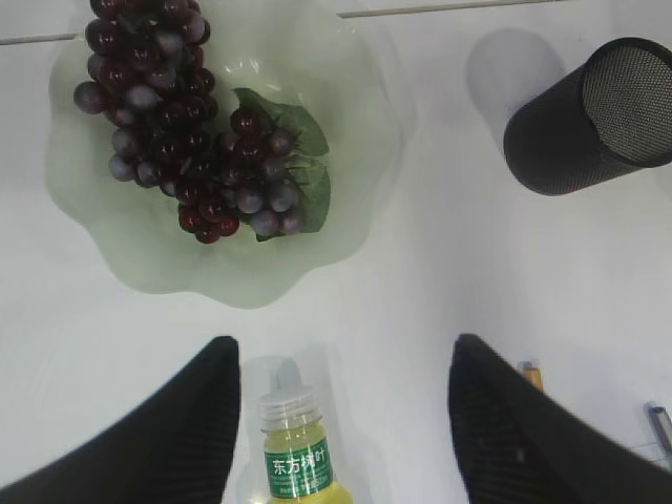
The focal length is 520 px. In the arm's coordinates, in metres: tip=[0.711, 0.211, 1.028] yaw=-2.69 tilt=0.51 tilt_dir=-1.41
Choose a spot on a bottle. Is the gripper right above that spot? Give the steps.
Bottle: pixel (299, 469)
Going straight down, the gripper lands at: (283, 320)
Offset right in the image ~ 0.009 m
Offset up in the image ~ -0.087 m
Image right, in the arm's axes = (cos(yaw), sin(yaw)) = (cos(-2.69), sin(-2.69)) = (-0.900, -0.436)
Image up, in the arm's axes = (-sin(yaw), cos(yaw)) = (0.436, -0.900)
Move = offset right * image right + offset up * image up = 0.009 * (-0.900, -0.436) + (-0.087) * (0.436, -0.900) = (-0.046, 0.074) m
Goal = tip + move = (0.711, 0.211) + (-0.046, 0.074) = (0.665, 0.285) m
Length of the move = sqrt((-0.046)**2 + 0.074**2) = 0.087 m
Lined up (within 0.02 m)? 0.087 >= 0.02, so no
